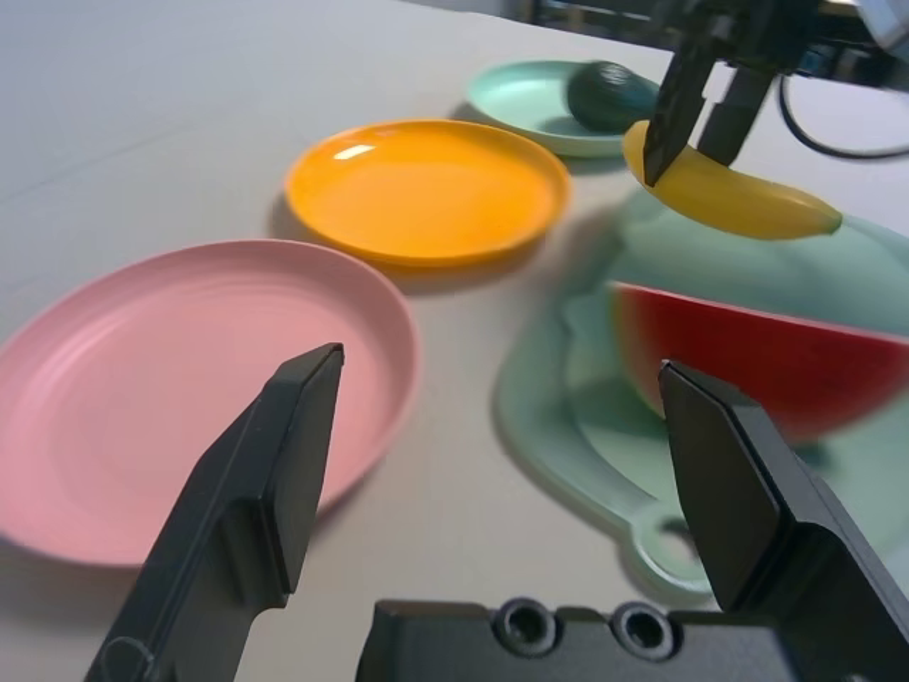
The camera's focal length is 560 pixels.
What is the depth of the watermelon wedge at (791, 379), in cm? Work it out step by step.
Real size ≈ 10.7 cm
Opposite edges: (618, 345), (890, 399)
Apparent size = sqrt((890 - 618)^2 + (399 - 345)^2) = 277 px
Depth = focal length * real size / apparent size = 560 * 10.7 / 277 = 21.6 cm
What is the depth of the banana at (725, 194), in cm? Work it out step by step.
Real size ≈ 3.3 cm
Opposite edges: (712, 226), (736, 172)
Apparent size = sqrt((736 - 712)^2 + (226 - 172)^2) = 59 px
Depth = focal length * real size / apparent size = 560 * 3.3 / 59 = 31.3 cm
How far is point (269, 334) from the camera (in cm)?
29.4
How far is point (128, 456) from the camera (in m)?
0.237
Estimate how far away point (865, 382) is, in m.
0.214
